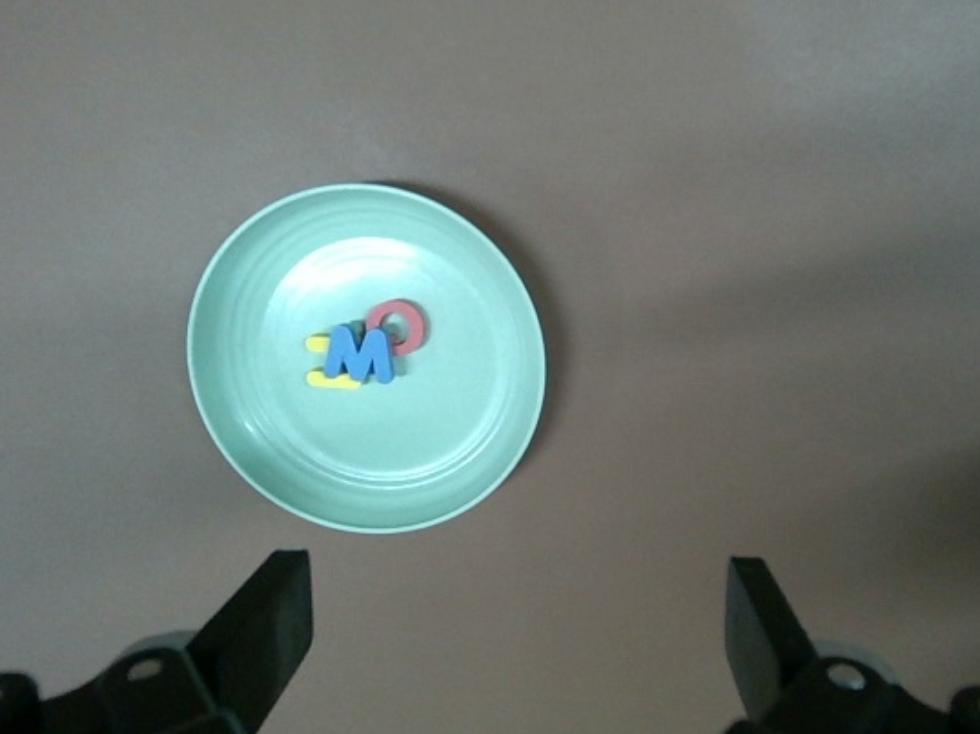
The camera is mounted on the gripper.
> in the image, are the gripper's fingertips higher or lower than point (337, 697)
Higher
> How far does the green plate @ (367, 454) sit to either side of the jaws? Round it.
Left 11 cm
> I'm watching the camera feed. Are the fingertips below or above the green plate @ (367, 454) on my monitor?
Below
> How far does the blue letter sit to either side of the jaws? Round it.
Left 11 cm
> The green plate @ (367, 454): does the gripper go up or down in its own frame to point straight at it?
Down
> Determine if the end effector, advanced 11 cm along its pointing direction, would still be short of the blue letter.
Yep
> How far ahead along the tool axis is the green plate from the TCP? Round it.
Approx. 25 cm
